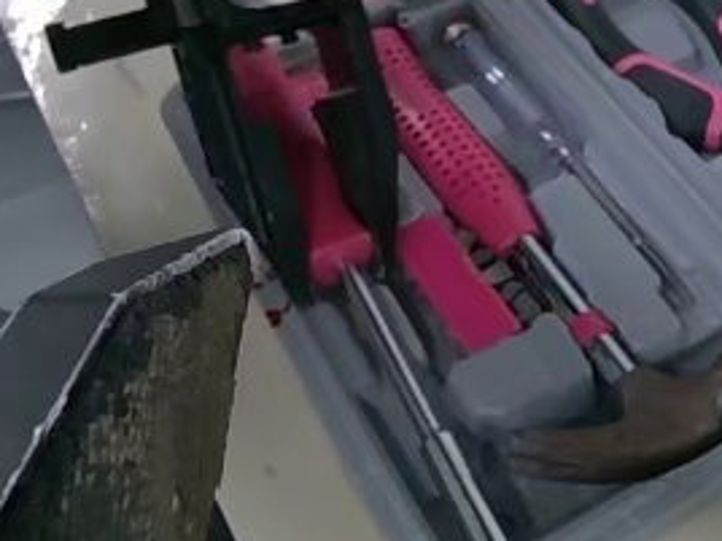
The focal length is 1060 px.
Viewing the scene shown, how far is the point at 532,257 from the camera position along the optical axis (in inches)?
11.49

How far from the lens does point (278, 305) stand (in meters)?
0.290

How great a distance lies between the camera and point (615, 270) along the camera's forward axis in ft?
0.941

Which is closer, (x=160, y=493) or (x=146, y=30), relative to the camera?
(x=160, y=493)

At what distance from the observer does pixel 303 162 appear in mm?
301

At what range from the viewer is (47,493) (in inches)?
2.58

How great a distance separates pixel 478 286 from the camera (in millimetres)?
287

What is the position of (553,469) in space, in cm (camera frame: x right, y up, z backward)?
(4.8, -4.9, -25.9)

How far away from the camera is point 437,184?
310 mm

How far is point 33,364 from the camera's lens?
2.79 inches

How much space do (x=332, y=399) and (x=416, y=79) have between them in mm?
117

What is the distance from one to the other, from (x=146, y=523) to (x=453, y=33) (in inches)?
11.43

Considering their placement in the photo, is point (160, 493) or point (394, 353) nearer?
point (160, 493)

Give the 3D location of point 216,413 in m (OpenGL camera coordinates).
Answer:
(-0.012, -0.012, -0.096)

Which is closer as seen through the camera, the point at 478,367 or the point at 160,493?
the point at 160,493

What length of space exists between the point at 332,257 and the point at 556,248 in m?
0.063

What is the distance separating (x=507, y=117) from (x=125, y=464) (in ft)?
0.874

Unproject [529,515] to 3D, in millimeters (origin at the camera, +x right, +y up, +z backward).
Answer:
(41, -60, -257)

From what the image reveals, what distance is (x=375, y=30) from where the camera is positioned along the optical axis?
1.145 feet

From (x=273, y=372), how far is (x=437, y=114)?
0.093m

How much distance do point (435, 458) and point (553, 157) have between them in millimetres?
103
